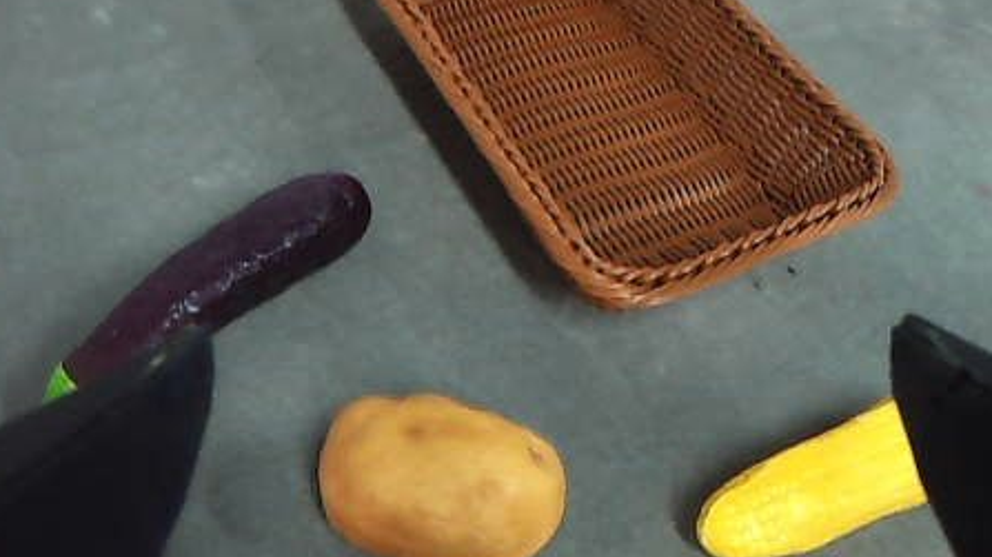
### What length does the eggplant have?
5.8 inches.

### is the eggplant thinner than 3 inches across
Yes.

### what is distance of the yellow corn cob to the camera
16.2 inches.

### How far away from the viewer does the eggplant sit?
17.7 inches.

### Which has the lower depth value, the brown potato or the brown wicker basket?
The brown potato.

